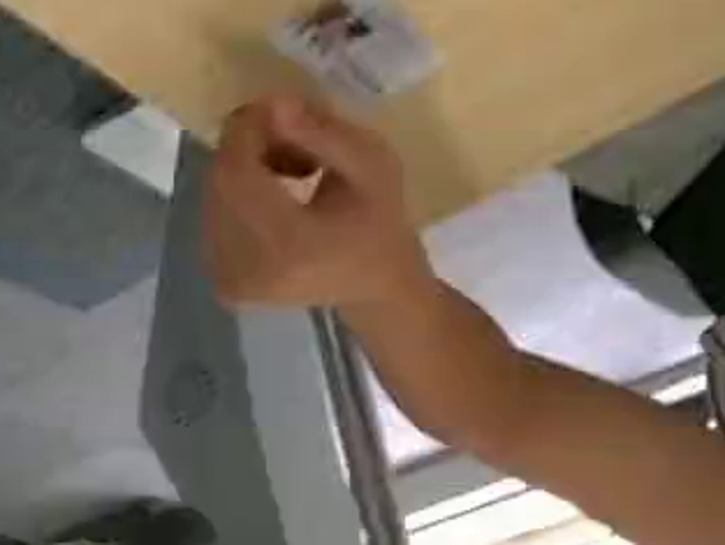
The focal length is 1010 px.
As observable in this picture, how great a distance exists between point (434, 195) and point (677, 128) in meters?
0.296

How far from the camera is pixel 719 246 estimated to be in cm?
84.3

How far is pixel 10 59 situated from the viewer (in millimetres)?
1454

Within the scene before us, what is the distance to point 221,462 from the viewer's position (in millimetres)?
1317

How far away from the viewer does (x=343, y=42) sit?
48.2 centimetres

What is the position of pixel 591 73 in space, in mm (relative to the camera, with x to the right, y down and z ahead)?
(119, -104, 542)

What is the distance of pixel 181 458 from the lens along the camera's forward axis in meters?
1.349

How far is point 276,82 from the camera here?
494 mm

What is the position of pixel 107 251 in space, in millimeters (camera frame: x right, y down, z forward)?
(-499, -39, 1946)

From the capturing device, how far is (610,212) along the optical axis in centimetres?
92.6

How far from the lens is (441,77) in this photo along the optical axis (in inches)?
20.48

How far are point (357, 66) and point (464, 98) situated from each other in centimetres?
7.1

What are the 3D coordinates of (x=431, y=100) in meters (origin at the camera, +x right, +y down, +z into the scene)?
(0.035, -0.088, 0.534)

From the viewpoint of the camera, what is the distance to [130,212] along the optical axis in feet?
6.060
